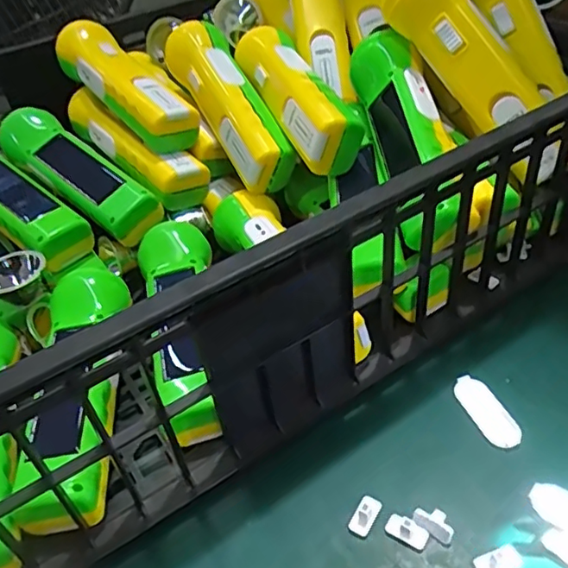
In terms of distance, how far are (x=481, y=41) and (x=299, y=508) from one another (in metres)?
0.310

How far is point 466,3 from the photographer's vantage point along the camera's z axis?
37.8 cm

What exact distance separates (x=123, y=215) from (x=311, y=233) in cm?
20.6

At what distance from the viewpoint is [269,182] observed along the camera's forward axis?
0.436 meters

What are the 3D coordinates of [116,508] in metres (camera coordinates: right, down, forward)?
(-0.089, 0.118, 0.306)

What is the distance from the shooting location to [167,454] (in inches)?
12.99

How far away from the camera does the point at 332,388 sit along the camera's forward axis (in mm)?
343

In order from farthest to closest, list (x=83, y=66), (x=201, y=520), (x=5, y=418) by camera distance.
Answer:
1. (x=83, y=66)
2. (x=201, y=520)
3. (x=5, y=418)

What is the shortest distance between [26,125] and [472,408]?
399mm

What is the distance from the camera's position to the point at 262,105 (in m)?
0.444

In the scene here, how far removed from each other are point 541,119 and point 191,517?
287 mm

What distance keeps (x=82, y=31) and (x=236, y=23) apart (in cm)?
14.0

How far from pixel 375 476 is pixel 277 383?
7.3 cm

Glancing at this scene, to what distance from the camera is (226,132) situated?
17.45 inches

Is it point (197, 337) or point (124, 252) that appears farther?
point (124, 252)

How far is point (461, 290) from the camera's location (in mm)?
392

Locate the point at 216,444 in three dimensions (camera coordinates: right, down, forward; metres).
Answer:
(-0.039, 0.091, 0.331)

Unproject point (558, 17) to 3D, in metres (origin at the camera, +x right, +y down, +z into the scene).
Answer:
(0.376, -0.365, 0.796)

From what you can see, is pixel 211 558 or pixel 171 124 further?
pixel 171 124

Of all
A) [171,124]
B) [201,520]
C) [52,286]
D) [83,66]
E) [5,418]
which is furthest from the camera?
[83,66]

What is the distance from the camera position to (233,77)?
18.31 inches

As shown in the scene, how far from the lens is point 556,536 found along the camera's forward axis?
0.281m
